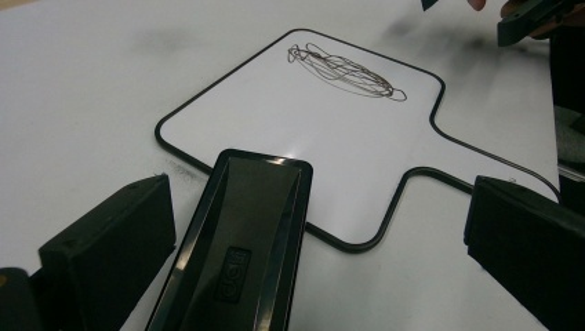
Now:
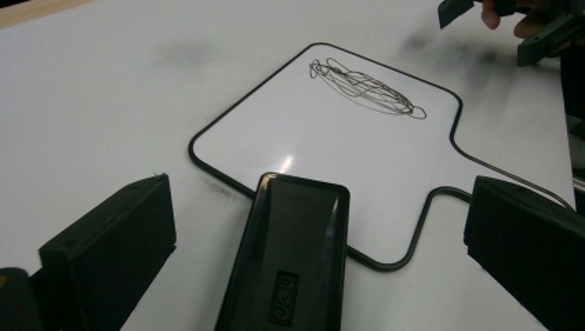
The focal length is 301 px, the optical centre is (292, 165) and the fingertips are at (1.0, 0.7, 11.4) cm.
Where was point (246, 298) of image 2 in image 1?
[191, 274]
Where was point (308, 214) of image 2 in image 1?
[266, 190]
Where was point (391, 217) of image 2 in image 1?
[362, 197]
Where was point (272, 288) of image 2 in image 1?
[221, 264]
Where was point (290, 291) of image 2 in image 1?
[240, 267]
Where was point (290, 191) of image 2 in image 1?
[250, 167]
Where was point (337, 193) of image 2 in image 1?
[299, 169]
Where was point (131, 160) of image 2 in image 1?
[96, 144]
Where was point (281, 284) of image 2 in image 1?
[230, 260]
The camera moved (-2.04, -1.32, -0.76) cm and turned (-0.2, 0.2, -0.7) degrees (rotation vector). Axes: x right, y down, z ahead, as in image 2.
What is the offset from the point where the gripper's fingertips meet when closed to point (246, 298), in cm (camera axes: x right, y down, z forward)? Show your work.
Match in image 1: (191, 274)
Lens distortion: small
Without the rotation = (191, 274) rotated by (0.2, -0.2, 0.7) degrees = (189, 272)
Shift in x = 189 - 246 = -57 px
Pixels from centre = 189 - 292 = -103 px
Depth = (focal length * move right - pixels from centre * move ahead) / shift = (301 * (-2.04) - (-103) * (-0.76)) / (-57) = (-614.04 - 78.28) / (-57) = -692.32 / (-57) = 12.1 cm
Right of the camera = (x - centre x) * depth / focal length = (246 - 292) * 12.1 / 301 = -1.8 cm
Down from the camera = (y - centre y) * depth / focal length = (298 - 165) * 12.1 / 301 = 5.3 cm
Offset = (right, down, depth) - fingertips = (-1.8, 5.3, 12.1) - (1.0, 0.7, 11.4) = (-2.8, 4.6, 0.7) cm
Between the fingers? no
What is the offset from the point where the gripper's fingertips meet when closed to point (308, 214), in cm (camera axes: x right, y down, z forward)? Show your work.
Match in image 1: (266, 190)
Lens distortion: small
Without the rotation = (266, 190) rotated by (0.2, -0.2, 0.7) degrees = (265, 189)
Shift in x = 265 - 308 = -43 px
Pixels from centre = 265 - 292 = -27 px
Depth = (focal length * move right - pixels from centre * move ahead) / shift = (301 * (-2.04) - (-27) * (-0.76)) / (-43) = (-614.04 - 20.52) / (-43) = -634.56 / (-43) = 14.8 cm
Right of the camera = (x - centre x) * depth / focal length = (308 - 292) * 14.8 / 301 = 0.8 cm
Down from the camera = (y - centre y) * depth / focal length = (214 - 165) * 14.8 / 301 = 2.4 cm
Offset = (right, down, depth) - fingertips = (0.8, 2.4, 14.8) - (1.0, 0.7, 11.4) = (-0.2, 1.7, 3.4) cm
Between the fingers? no
